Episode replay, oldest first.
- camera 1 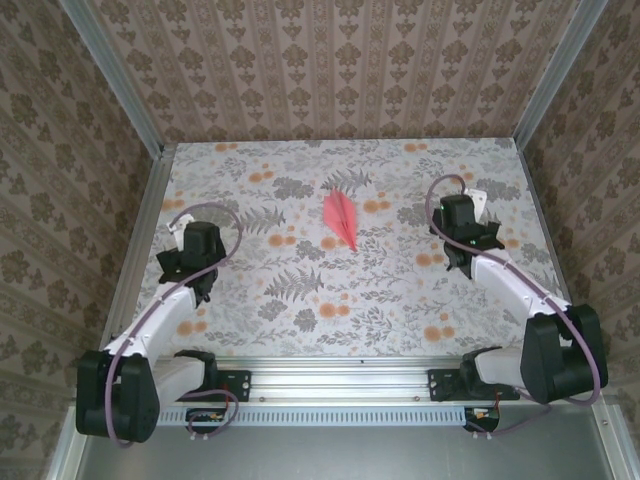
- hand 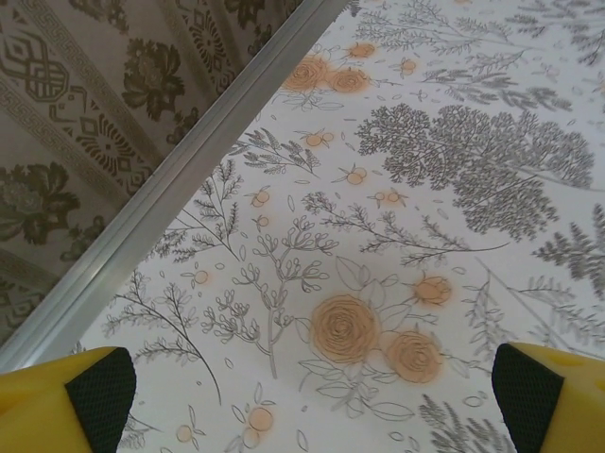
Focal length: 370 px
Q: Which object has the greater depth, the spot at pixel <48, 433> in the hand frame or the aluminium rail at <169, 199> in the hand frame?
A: The aluminium rail at <169, 199> in the hand frame
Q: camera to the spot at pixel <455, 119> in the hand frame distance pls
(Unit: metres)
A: Around 0.272 m
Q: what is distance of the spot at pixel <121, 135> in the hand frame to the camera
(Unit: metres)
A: Around 0.311 m
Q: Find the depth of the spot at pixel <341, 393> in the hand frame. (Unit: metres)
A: Around 0.196 m
